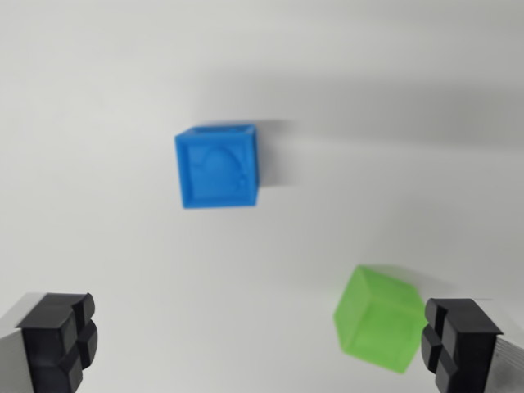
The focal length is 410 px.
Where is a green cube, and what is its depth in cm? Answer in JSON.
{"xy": [381, 322], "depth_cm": 32.0}
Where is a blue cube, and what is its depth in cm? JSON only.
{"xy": [217, 155], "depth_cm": 29.3}
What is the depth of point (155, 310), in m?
0.38
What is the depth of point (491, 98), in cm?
32.5
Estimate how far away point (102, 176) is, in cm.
35.0
